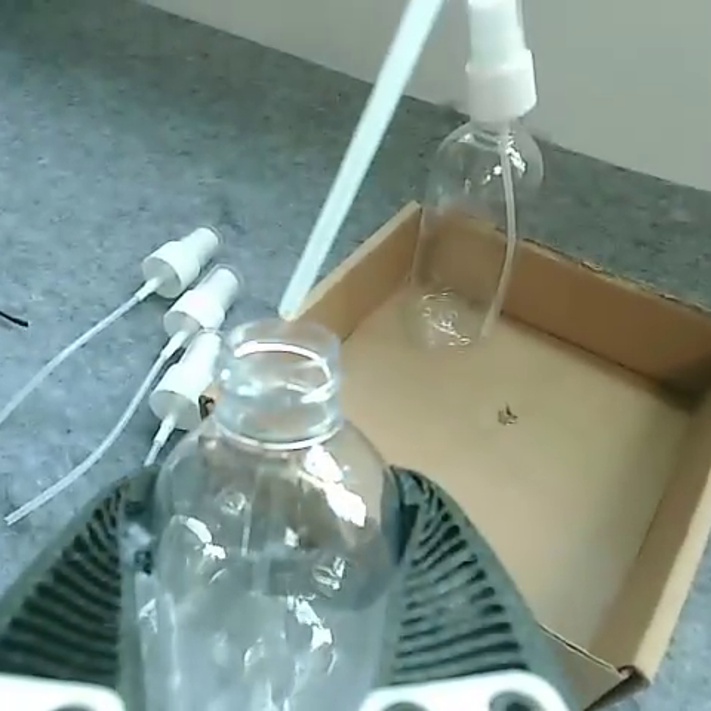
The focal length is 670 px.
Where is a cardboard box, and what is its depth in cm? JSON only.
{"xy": [593, 488], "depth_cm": 24.8}
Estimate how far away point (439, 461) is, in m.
0.26
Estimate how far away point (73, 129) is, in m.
0.42
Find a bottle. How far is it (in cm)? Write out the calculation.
Location: (276, 510)
Opposite edges: (154, 512), (399, 522)
Size in the image = sqrt((399 - 154)^2 + (522 - 512)^2) = 245 px
Real size: about 3.8 cm
Depth = focal length * real size / size in the image = 670 * 3.8 / 245 = 10.4 cm
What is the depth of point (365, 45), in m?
0.46
